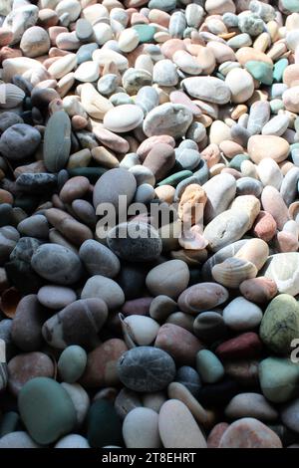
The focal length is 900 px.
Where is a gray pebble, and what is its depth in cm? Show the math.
Position in the image: (146, 368)
Edges: (118, 367), (174, 369)
Size in pixels = √((174 − 118)² + (369 − 367)²) = 56 px
True size ≈ 3.4 cm
Distance = focal length × true size ÷ size in pixels = 900 × 3.4 ÷ 56 = 54.6 cm
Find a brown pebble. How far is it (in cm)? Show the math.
Position in the image: (258, 290)
Edges: (240, 289), (276, 290)
Size in pixels = √((276 − 240)² + (290 − 289)²) = 36 px
True size ≈ 2.3 cm
Distance = focal length × true size ÷ size in pixels = 900 × 2.3 ÷ 36 = 57.5 cm
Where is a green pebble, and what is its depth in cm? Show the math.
Position in the image: (46, 409)
Edges: (33, 378), (58, 438)
Size in pixels = √((58 − 33)² + (438 − 378)²) = 65 px
True size ≈ 3.7 cm
Distance = focal length × true size ÷ size in pixels = 900 × 3.7 ÷ 65 = 51.2 cm
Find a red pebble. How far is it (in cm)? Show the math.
Position in the image: (240, 347)
Edges: (215, 352), (261, 343)
Size in pixels = √((261 − 215)² + (352 − 343)²) = 47 px
True size ≈ 2.8 cm
Distance = focal length × true size ÷ size in pixels = 900 × 2.8 ÷ 47 = 53.6 cm
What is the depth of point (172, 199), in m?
0.65
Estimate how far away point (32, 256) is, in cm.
58.5
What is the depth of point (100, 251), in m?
0.59
